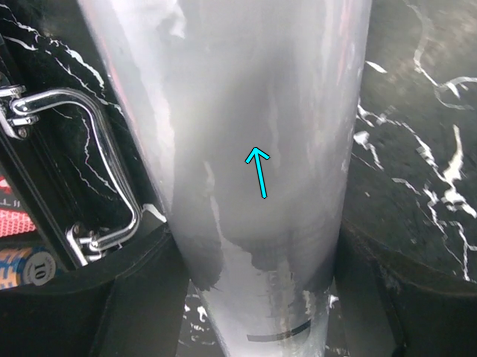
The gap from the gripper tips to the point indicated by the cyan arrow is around nine centimetres.
